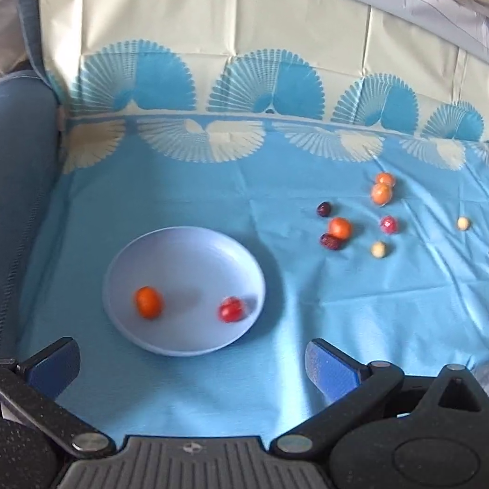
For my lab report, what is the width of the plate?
roughly 19.3 centimetres

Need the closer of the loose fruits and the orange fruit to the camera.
The orange fruit is closer to the camera.

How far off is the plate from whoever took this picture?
It's roughly 43.4 centimetres from the lens.

